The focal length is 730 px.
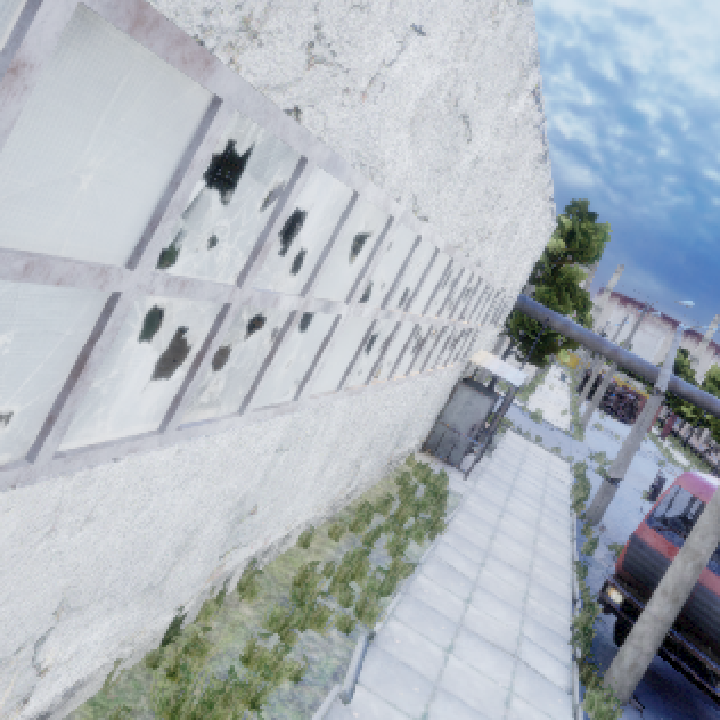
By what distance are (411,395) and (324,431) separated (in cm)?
504

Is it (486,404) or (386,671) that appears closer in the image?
(386,671)

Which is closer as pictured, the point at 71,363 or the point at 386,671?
the point at 71,363

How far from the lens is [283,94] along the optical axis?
4.34 meters

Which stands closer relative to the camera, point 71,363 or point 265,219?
point 71,363

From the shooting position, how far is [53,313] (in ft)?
48.3

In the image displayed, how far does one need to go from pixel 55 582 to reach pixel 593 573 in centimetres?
1533

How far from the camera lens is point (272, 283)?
79.3 ft

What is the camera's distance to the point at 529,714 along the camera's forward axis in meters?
10.3

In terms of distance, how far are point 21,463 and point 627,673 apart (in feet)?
34.8

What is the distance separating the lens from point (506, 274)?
1837 centimetres

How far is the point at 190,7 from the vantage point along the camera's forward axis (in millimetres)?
3269

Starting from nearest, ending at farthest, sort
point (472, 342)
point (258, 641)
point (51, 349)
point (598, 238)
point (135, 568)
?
1. point (135, 568)
2. point (258, 641)
3. point (51, 349)
4. point (472, 342)
5. point (598, 238)

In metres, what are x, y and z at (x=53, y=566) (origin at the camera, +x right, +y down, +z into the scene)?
(-1.91, 1.29, 5.09)

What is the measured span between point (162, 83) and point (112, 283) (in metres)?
26.3

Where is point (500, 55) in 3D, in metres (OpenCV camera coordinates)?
(1.60, -3.44, 7.80)

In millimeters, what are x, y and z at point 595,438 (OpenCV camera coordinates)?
(15167, 4869, 45388)

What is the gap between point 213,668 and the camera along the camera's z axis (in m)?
8.20

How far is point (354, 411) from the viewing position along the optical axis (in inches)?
418

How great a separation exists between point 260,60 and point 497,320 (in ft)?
63.0

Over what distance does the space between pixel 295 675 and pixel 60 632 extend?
353 centimetres

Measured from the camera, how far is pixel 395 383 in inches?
495

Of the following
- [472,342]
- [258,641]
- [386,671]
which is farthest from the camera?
[472,342]
